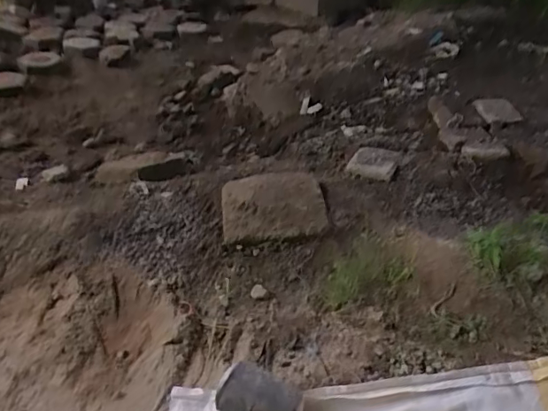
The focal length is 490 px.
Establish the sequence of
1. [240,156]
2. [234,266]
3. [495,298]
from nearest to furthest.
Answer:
1. [495,298]
2. [234,266]
3. [240,156]

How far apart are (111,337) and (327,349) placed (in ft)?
1.100

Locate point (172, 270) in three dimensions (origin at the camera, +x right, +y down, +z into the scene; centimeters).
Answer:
(-17.7, 11.3, 86.0)

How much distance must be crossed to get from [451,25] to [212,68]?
1221 mm

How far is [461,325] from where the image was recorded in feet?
2.453

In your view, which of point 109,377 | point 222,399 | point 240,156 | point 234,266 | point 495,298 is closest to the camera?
point 222,399

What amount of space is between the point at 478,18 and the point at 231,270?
6.204ft

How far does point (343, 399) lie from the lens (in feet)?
2.067

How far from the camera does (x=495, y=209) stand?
105.1cm

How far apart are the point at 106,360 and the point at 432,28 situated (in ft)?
5.998

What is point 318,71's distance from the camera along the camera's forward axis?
75.04 inches

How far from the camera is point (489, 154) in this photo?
1.205 meters

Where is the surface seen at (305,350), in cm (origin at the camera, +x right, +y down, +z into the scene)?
(4.6, 21.1, 71.9)

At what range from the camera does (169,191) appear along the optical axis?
1144 mm

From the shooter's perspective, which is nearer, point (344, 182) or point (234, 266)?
point (234, 266)

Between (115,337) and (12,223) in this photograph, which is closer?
(115,337)

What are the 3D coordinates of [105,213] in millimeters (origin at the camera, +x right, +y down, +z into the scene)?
(-348, 17, 1023)

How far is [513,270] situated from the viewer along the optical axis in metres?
0.825

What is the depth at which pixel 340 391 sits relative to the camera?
2.092 feet

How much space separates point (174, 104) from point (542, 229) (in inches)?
64.90

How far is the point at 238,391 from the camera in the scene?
1.931 feet

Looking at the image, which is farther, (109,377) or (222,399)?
(109,377)

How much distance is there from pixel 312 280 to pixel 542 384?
0.366 m
